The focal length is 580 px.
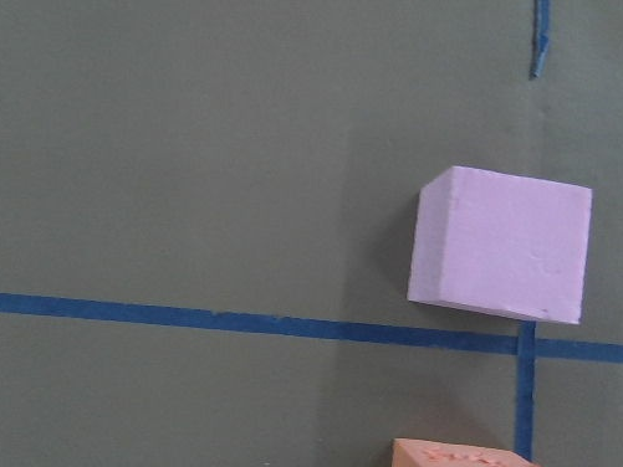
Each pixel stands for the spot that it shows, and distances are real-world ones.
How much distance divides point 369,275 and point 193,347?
0.100 metres

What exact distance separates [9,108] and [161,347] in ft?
0.494

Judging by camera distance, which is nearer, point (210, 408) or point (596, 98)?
point (210, 408)

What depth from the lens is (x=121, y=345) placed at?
0.971ft

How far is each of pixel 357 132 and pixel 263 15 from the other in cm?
8.2

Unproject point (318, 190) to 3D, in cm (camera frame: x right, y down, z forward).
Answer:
(0.4, -2.3, 31.0)

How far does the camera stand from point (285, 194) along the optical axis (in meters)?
0.309

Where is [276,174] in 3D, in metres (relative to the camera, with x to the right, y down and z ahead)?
(-0.019, -0.032, 0.310)

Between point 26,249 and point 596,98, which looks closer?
point 26,249

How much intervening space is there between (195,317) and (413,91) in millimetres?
169

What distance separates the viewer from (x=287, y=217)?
1.010ft

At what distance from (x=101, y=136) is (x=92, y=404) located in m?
0.141

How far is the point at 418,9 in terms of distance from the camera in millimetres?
323

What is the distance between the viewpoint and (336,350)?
302 mm

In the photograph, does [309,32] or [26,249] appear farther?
[309,32]

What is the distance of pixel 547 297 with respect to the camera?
0.252 meters

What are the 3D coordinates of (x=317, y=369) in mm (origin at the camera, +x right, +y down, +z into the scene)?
(3, 71, 301)

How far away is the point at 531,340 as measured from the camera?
12.19 inches

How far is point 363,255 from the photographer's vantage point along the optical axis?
0.308m

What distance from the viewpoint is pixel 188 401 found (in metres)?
0.295

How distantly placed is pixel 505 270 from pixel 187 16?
0.211 meters
